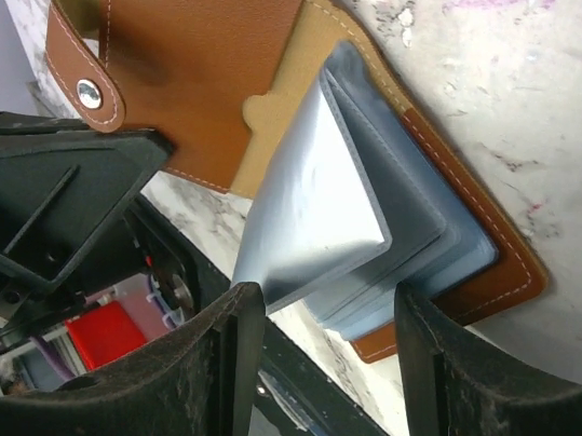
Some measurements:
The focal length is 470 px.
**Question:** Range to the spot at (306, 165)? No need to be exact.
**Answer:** 13 centimetres

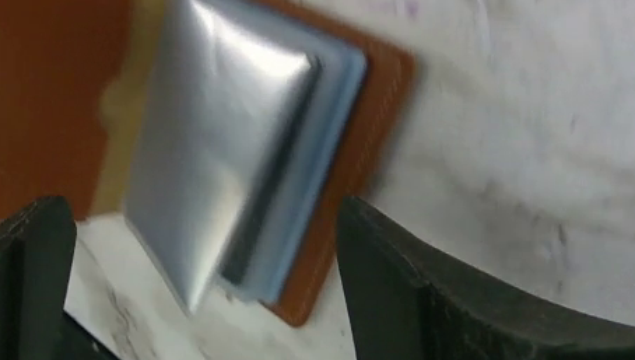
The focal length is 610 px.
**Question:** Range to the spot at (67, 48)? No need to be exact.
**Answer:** 17 centimetres

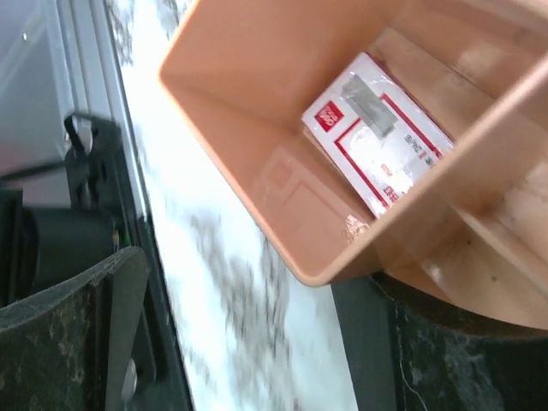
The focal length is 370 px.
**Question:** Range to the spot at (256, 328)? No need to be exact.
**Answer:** 19 centimetres

